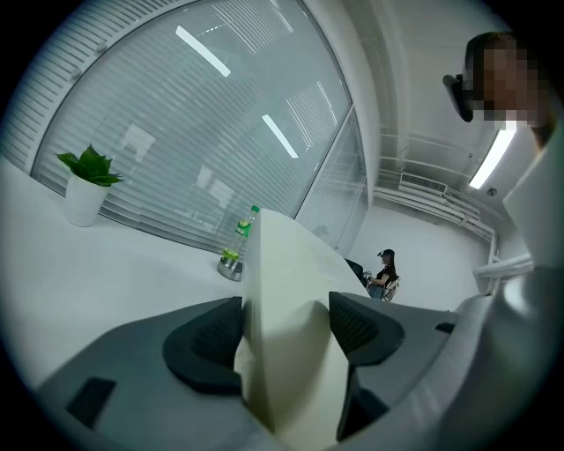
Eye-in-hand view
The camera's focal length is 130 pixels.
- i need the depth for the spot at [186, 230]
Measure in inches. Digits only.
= 16.1
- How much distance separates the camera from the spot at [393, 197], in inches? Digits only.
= 86.4
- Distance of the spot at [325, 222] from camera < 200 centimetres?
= yes
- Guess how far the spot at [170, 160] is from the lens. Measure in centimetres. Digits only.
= 30.1
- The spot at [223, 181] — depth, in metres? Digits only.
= 0.448
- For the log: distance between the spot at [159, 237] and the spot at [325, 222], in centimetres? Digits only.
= 112.8
